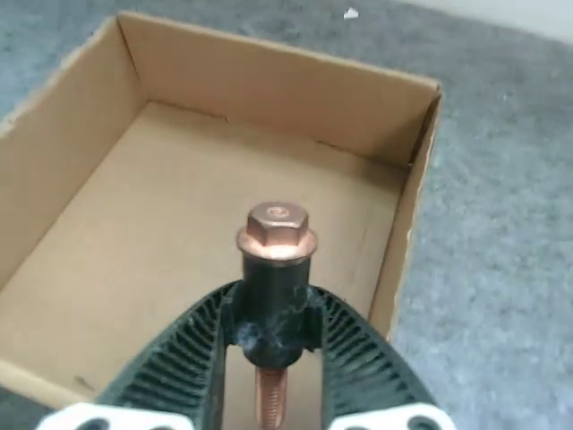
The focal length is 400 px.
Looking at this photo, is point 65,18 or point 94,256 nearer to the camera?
point 94,256

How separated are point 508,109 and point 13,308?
26.4 cm

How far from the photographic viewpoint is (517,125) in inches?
8.82

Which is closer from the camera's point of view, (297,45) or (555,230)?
(555,230)

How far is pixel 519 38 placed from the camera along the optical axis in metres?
0.264

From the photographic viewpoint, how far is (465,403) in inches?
5.94

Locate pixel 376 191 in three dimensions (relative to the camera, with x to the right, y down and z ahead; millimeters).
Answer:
(39, -12, 196)

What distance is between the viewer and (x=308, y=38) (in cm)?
26.2

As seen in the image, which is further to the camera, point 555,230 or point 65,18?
point 65,18

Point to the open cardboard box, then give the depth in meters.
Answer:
(269, 86), 0.188 meters

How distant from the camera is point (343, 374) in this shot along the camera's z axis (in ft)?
0.289

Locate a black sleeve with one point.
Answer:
(272,296)

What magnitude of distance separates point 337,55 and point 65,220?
0.179 meters

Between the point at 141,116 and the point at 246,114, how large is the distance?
60 millimetres

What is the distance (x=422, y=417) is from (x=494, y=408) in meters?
0.098

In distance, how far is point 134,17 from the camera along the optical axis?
0.183m

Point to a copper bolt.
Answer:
(277, 231)

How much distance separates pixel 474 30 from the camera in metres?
0.268

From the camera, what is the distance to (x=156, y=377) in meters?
0.083

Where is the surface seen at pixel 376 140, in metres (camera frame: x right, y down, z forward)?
(0.038, -0.036, 0.192)
